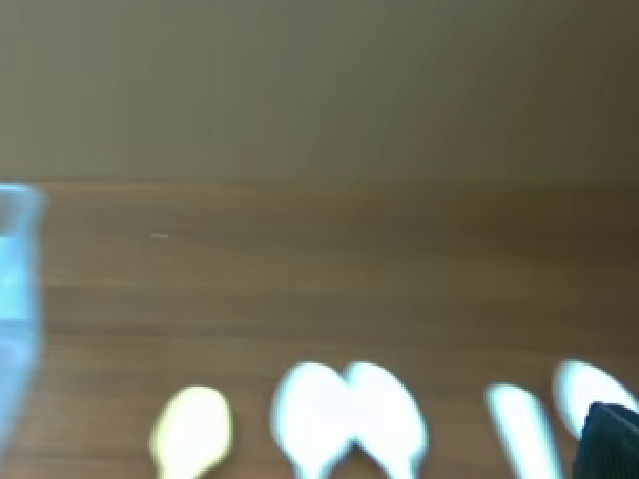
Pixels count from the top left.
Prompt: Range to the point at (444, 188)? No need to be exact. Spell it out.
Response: six hundred fifty-one millimetres

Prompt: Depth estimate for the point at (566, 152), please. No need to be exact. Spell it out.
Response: six hundred sixty-two millimetres

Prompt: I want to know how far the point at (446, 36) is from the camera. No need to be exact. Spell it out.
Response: five hundred ninety-two millimetres

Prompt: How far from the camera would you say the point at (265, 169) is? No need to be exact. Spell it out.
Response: six hundred thirty-five millimetres

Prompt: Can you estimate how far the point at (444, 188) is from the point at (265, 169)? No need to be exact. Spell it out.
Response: one hundred sixty-eight millimetres

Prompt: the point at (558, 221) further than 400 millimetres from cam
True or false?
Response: true

